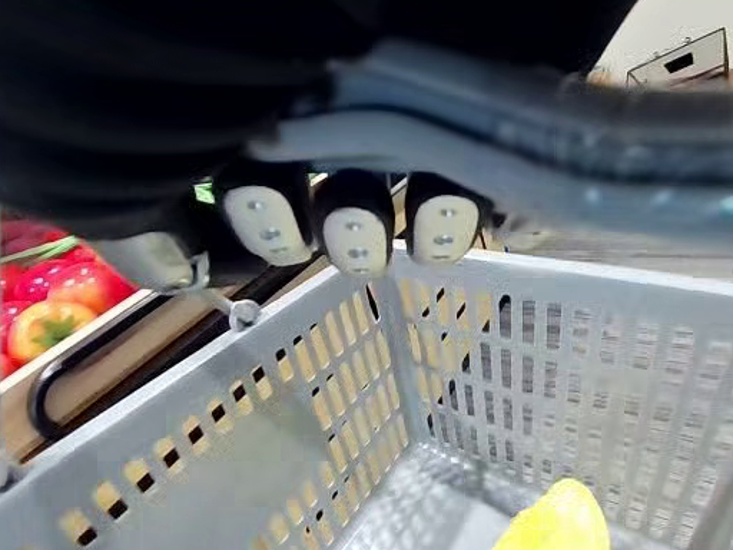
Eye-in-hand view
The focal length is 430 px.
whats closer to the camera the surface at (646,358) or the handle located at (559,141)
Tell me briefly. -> Should be the handle located at (559,141).
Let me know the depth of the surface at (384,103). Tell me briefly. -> The depth is 6.3 cm.
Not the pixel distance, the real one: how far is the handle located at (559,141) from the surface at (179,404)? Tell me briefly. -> Straight line: 19.5 cm.
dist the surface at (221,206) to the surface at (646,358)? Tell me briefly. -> About 21.8 cm apart.
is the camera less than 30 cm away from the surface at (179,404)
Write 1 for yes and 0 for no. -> 1
